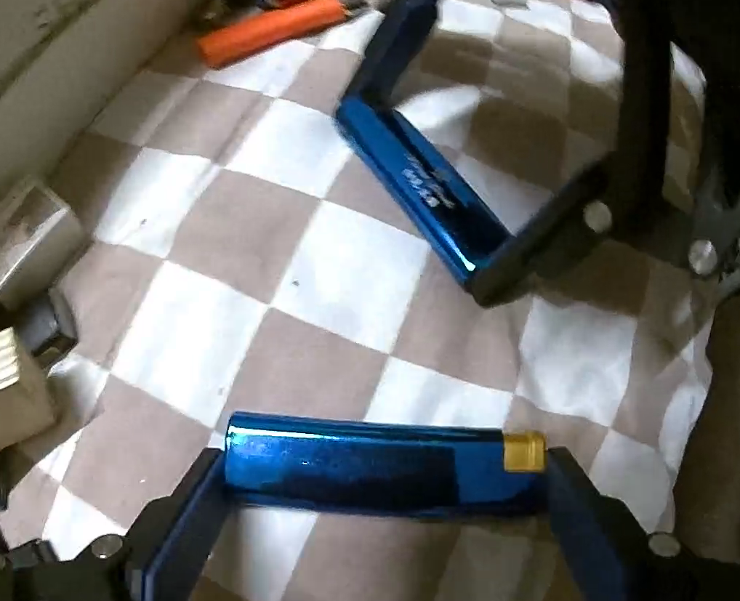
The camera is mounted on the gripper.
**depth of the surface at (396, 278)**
The distance from the camera to the surface at (396, 278) is 14.8 centimeters.

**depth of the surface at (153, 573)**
The distance from the camera to the surface at (153, 573) is 6.1 centimeters.

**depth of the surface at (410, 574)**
The distance from the camera to the surface at (410, 574) is 11.4 centimeters.

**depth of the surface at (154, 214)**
The distance from the camera to the surface at (154, 214) is 15.0 centimeters.

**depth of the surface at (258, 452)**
The distance from the camera to the surface at (258, 452) is 11.1 centimeters.

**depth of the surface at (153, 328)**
The distance from the camera to the surface at (153, 328) is 13.6 centimeters.

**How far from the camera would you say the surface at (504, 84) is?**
The surface at (504, 84) has a depth from the camera of 18.7 centimeters.

